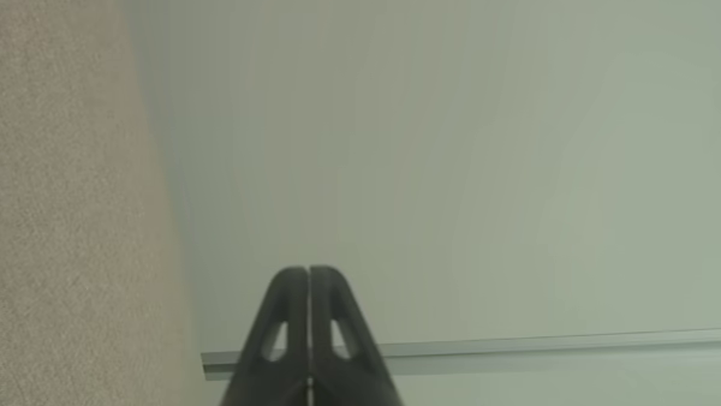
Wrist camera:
Estimate the camera's range to the spot at pixel (631,169). Tell me briefly. Around 70.4cm.
Report the depth value at the spot at pixel (686,294). Tell me briefly. 77.7cm from the camera.
From the viewpoint of this shot, is the spot at pixel (523,166) under 40cm away? Answer yes or no. no
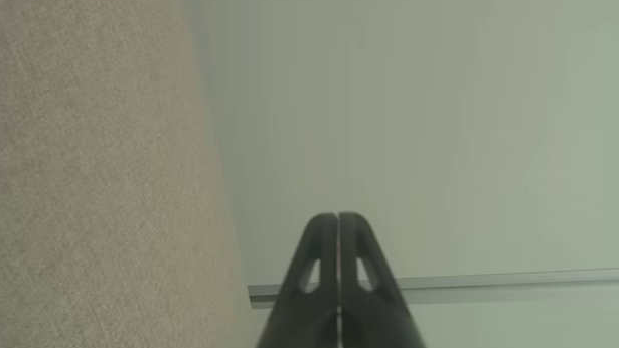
Estimate the camera's range to the spot at pixel (422,100). Tell me briefly. Around 69.2cm.
Report the depth value at the spot at pixel (163,136). Tell me briefly. 34.7cm from the camera.
From the viewpoint of this shot, is the spot at pixel (247,66) under 140cm away? Answer yes or no. yes
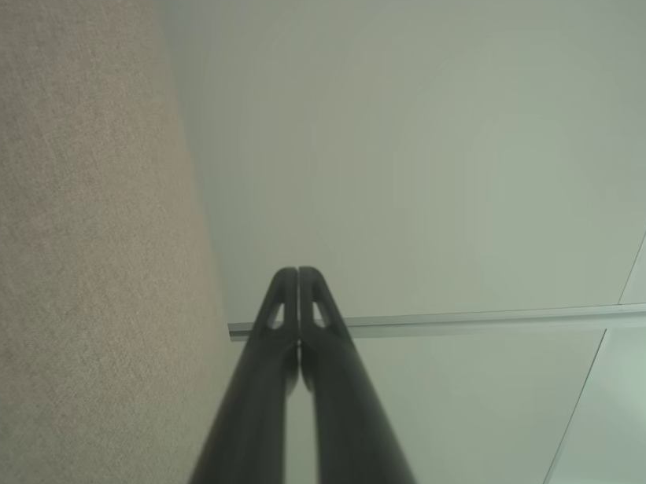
Estimate the camera's range to the spot at pixel (177,477). Tell me briefly. Around 31.4cm.
Report the depth value at the spot at pixel (156,187). Tell me briefly. 32.4cm from the camera.
From the viewpoint of this shot, is the spot at pixel (330,92) under 100cm away? Answer yes or no. yes
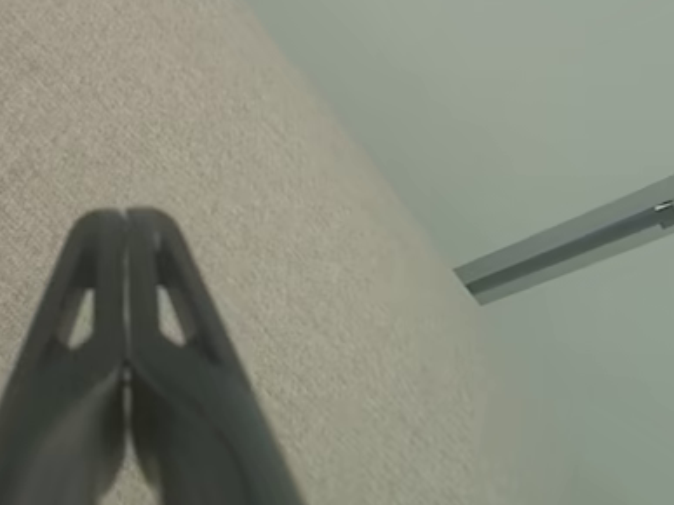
Estimate the camera's range to the spot at pixel (161,37). Tell me briefly. Around 34.1cm.
Report the depth value at the spot at pixel (519,235). Tell me briefly. 97.5cm from the camera.
From the viewpoint of this shot, is the spot at pixel (599,432) under 90cm away? Answer yes or no. no
